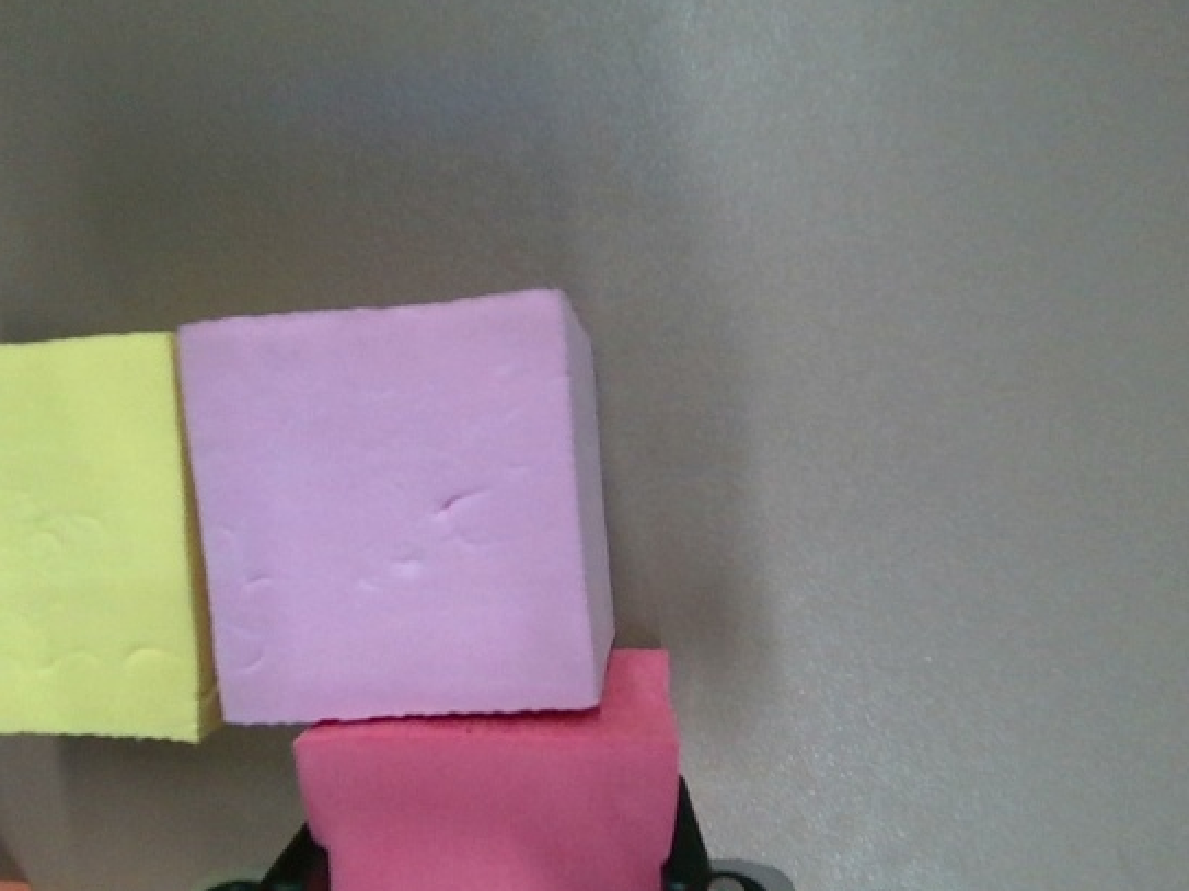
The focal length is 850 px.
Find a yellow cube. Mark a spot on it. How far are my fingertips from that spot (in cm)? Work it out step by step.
Where the fingertips would meet: at (507, 811), depth: about 16.4 cm
Yellow cube: at (29, 565), depth: about 13.3 cm
Forward = object depth - fingertip depth = 13.3 - 16.4 = -3.1 cm
Right of the fingertips: about -7.4 cm
Down from the fingertips: about -5.0 cm
Straight-line distance = sqrt(forward^2 + right^2 + down^2) = sqrt((-3.1)^2 + (-7.4)^2 + (-5.0)^2) = 9.5 cm
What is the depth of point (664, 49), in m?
0.177
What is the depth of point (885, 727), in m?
0.181
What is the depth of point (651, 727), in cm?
12.8
